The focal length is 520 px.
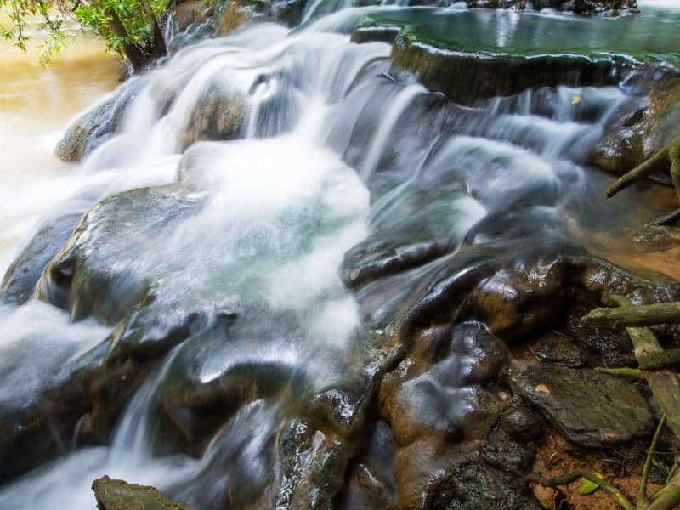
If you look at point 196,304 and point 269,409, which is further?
point 196,304

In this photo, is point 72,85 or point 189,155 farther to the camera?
point 72,85

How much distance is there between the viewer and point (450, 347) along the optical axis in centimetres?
309

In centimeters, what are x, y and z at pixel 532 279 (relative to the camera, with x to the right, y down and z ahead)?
(118, 15, 317)

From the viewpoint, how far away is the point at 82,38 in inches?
577

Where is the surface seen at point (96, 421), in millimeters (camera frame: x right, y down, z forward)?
(-1686, 1151, 3554)

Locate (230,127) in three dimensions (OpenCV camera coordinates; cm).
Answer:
(-141, -164, 665)

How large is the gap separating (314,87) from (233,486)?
5117 millimetres

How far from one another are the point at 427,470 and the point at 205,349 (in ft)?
5.58

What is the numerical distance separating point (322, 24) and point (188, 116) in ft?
8.66

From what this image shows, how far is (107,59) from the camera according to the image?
12.5m

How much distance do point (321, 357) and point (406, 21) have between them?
5328mm

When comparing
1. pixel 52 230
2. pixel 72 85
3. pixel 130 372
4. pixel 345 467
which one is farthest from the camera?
pixel 72 85

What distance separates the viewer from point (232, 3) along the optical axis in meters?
9.58

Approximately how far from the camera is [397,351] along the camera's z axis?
3093 millimetres

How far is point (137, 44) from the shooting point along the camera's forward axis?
33.2ft

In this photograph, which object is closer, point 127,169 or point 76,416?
point 76,416

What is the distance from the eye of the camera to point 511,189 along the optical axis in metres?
4.33

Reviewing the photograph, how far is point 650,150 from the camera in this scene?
13.2 feet

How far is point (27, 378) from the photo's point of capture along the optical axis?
3.70 metres

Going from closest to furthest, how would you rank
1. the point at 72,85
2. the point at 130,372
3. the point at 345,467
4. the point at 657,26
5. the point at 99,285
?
the point at 345,467, the point at 130,372, the point at 99,285, the point at 657,26, the point at 72,85

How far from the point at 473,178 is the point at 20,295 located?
4298 mm

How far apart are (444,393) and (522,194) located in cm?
207
